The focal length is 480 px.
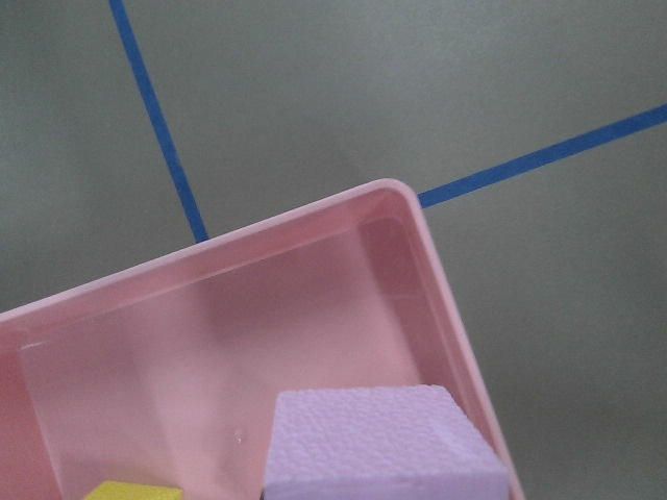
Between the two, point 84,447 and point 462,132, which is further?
point 84,447

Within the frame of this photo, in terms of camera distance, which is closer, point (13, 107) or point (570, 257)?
point (570, 257)

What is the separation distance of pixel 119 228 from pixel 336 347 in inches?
6.95

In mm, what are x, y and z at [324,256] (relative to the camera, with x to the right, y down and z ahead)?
(-6, 6, 319)

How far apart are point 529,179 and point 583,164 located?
3.2 cm

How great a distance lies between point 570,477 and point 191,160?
0.323 metres

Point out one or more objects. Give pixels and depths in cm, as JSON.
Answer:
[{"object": "light pink cube", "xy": [375, 448], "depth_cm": 9.4}]

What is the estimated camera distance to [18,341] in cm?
35.6

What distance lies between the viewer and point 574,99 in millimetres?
295

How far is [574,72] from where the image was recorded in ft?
0.966

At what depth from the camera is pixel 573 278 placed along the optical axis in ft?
0.975

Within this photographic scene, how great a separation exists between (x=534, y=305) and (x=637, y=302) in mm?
60

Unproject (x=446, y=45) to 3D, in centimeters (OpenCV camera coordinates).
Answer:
(7.2, -13.0, 30.6)

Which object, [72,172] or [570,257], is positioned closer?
[570,257]

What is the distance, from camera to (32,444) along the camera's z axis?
34.9 centimetres

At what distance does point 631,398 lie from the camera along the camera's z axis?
29.3 centimetres

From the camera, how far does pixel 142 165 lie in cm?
34.1

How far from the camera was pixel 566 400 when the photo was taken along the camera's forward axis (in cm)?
29.9
